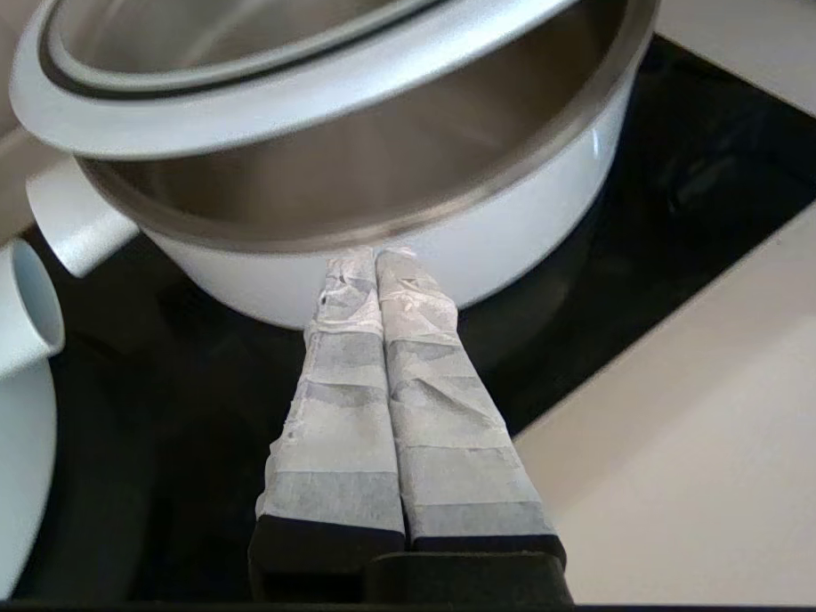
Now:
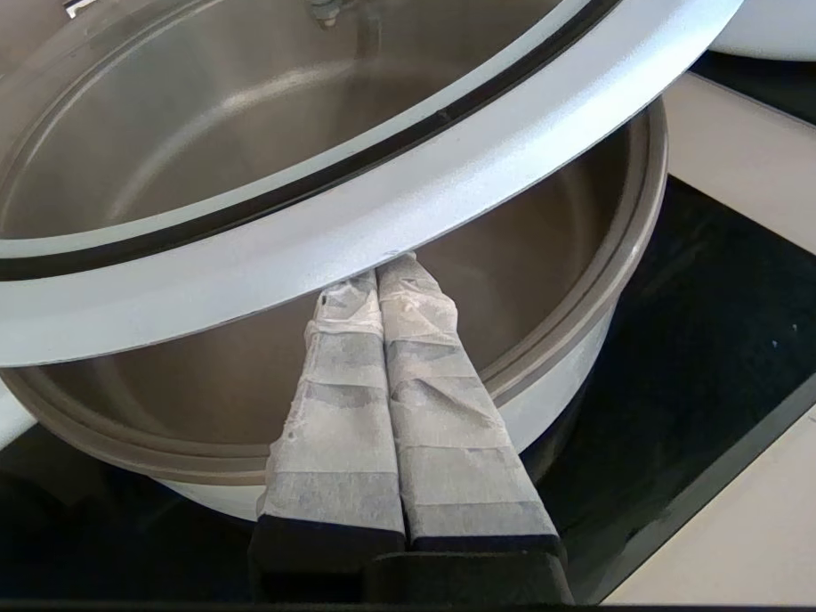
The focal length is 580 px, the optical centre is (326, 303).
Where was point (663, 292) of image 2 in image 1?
[661, 145]
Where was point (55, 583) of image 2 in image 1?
[137, 382]
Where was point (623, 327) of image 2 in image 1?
[622, 174]
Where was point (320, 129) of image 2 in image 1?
[358, 5]
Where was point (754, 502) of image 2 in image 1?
[720, 307]
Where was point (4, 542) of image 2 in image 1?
[92, 355]
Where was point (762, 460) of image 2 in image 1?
[731, 275]
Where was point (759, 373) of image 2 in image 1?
[738, 209]
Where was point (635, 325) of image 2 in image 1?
[634, 173]
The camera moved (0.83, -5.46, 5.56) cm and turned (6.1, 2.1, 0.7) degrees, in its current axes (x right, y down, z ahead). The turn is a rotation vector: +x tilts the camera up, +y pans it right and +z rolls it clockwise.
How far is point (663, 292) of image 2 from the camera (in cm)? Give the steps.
In image 1: (661, 145)
Lens distortion: small
Without the rotation = (661, 145) rotated by (-6.1, -2.1, -0.7) degrees = (625, 208)
Shift in y = 208 - 292 = -84 px
Pixels from centre = 208 - 303 = -95 px
Depth = (focal length * move down - pixels from centre * move ahead) / shift = (580 * (-5.46) - (-95) * 5.56) / (-84) = (-3166.8 - (-528.2)) / (-84) = -2638.6 / (-84) = 31.4 cm
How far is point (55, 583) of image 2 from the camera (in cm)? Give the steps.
In image 1: (137, 382)
Lens distortion: small
Without the rotation = (137, 382) rotated by (-6.1, -2.1, -0.7) degrees = (110, 450)
Shift in y = 450 - 583 = -133 px
Pixels from centre = 450 - 303 = 147 px
Depth = (focal length * move down - pixels from centre * move ahead) / shift = (580 * (-5.46) - 147 * 5.56) / (-133) = (-3166.8 - 817.32) / (-133) = -3984.12 / (-133) = 30.0 cm
